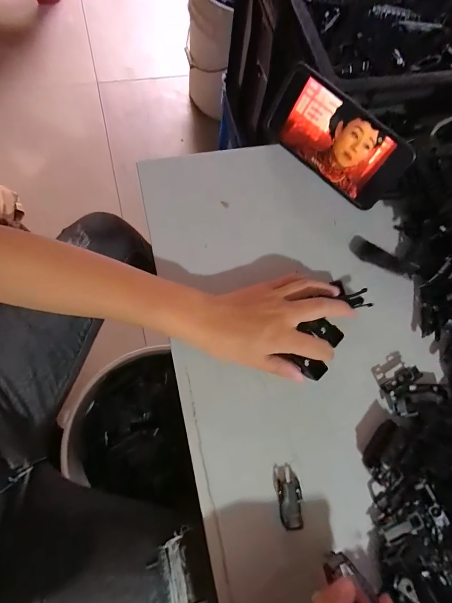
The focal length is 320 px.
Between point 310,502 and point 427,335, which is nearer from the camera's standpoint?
point 310,502

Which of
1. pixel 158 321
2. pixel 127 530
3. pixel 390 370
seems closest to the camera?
pixel 158 321

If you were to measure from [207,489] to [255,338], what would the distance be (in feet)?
0.47

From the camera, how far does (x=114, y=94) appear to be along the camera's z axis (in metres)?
1.17

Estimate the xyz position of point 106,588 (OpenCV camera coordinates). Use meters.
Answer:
(-0.131, 0.315, 0.353)

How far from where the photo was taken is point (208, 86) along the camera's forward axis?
1.03 meters

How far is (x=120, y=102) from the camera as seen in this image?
119.3cm

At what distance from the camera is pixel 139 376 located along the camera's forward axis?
535mm

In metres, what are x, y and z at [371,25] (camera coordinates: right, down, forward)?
(0.205, -0.390, 0.455)

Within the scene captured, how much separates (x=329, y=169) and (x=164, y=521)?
1.565 feet

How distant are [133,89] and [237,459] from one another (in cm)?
131.2

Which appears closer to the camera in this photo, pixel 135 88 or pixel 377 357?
pixel 377 357

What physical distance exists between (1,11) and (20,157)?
2.328ft

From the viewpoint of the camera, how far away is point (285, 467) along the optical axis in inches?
11.93

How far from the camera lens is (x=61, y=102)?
3.993 ft

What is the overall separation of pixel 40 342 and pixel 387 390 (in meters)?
0.45

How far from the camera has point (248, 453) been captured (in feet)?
1.02

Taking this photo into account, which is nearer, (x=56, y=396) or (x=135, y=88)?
(x=56, y=396)

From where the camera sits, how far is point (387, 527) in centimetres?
29.3

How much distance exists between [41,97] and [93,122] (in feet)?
1.00

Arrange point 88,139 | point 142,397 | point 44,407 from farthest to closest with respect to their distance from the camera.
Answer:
point 88,139, point 142,397, point 44,407

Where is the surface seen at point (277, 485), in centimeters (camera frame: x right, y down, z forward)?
(4.8, 17.2, 30.0)

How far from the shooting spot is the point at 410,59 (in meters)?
0.45
